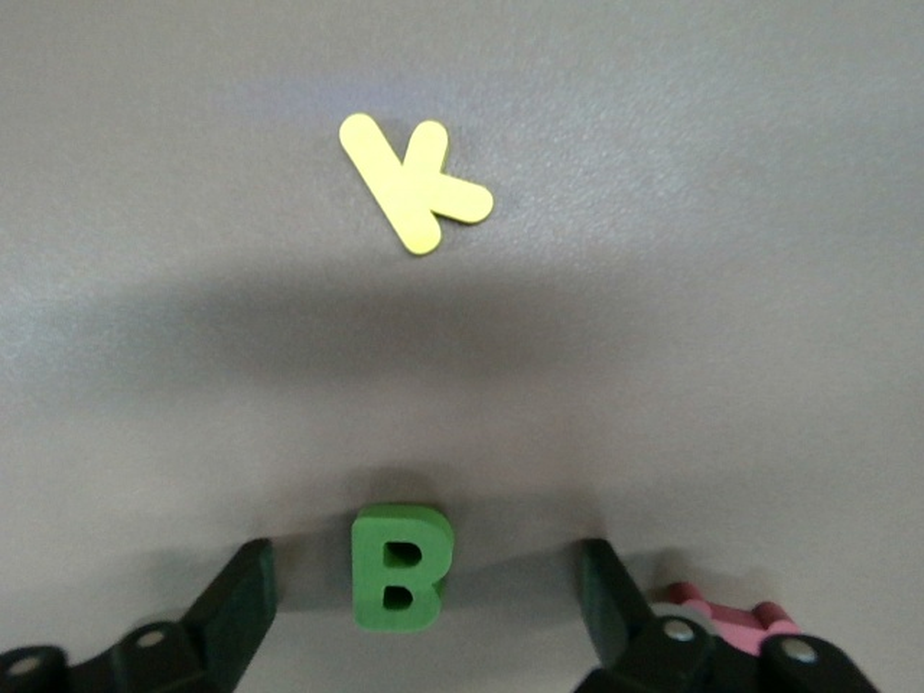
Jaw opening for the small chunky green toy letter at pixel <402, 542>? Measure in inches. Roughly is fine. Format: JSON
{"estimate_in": 1}
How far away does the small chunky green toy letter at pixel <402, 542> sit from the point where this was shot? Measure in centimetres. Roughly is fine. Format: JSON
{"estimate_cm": 14}
